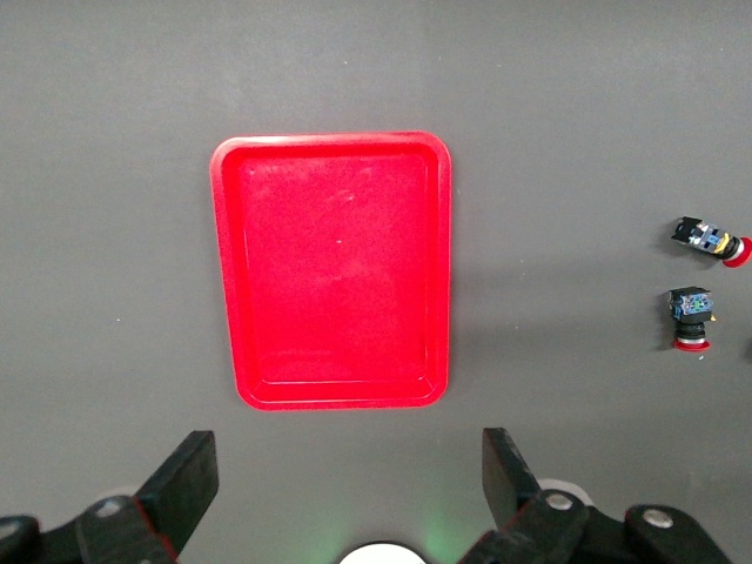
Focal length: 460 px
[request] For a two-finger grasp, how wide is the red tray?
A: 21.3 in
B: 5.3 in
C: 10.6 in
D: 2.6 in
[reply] C
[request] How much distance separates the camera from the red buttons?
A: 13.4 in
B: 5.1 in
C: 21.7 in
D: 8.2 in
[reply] C
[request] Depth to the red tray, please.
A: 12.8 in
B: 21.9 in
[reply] B
